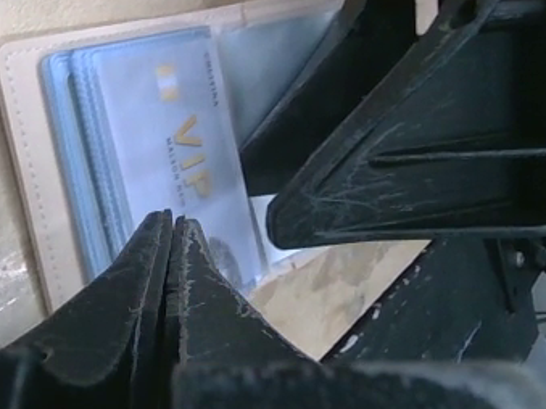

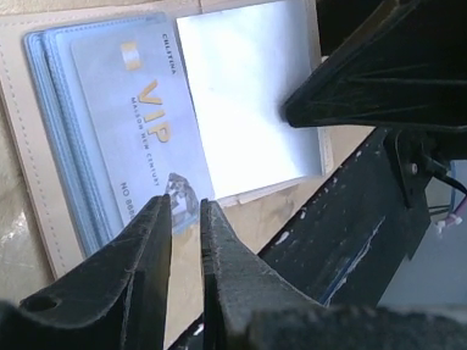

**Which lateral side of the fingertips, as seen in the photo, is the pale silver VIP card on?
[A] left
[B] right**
[A] left

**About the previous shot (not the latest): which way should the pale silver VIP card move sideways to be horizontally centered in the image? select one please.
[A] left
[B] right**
[B] right

